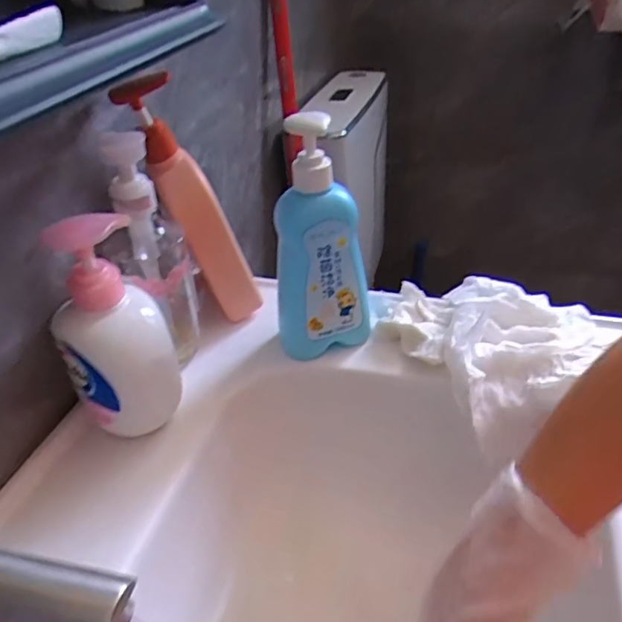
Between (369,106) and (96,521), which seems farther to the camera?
(369,106)

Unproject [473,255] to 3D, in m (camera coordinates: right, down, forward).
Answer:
(0.457, -0.156, 1.553)

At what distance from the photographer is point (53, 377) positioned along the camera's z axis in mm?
436

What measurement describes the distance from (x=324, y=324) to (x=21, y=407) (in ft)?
0.804

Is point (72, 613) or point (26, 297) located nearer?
point (72, 613)

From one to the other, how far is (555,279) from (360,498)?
121.4 centimetres

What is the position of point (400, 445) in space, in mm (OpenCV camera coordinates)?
(75, 112, 460)

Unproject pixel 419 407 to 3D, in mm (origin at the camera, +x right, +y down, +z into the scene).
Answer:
(92, 82, 470)

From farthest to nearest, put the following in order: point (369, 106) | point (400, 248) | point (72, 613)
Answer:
point (400, 248) → point (369, 106) → point (72, 613)

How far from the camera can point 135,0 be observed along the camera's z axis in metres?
0.396

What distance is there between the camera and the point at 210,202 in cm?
47.9

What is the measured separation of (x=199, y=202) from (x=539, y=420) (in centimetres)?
33.1

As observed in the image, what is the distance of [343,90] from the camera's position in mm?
929

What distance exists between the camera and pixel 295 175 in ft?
1.433

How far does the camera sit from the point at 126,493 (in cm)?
45.5

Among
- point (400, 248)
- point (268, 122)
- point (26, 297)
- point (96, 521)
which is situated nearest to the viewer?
point (26, 297)

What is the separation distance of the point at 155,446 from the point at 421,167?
0.982 meters

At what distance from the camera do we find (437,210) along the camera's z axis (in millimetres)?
1396

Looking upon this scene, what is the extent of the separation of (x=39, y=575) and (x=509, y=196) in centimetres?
127.9

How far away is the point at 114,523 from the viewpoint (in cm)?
44.7

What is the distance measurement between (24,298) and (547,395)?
0.395 m

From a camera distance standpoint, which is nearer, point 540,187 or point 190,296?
point 190,296

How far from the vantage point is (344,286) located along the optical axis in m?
0.473
